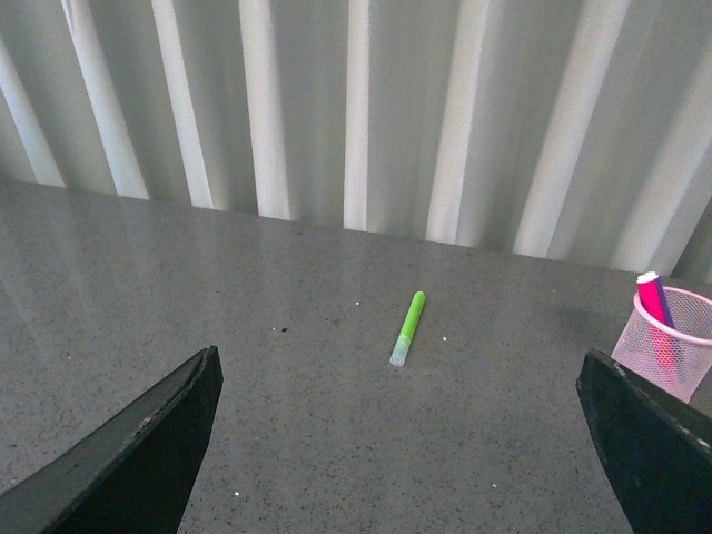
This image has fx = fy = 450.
Quick one: the cup seen at x=674, y=347 nearer the lens than the surface at x=175, y=296? Format: JSON Answer: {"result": true}
The surface at x=175, y=296 is how far from the cup seen at x=674, y=347, in centimetres? Round it. Format: JSON Answer: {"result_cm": 56}
Quick one: depth of the surface at x=105, y=435, in centimetres? Round it. Format: JSON Answer: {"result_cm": 7}
Depth comparison between the surface at x=228, y=429 and the surface at x=539, y=109: which is farther? Format: JSON Answer: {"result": "surface at x=539, y=109"}
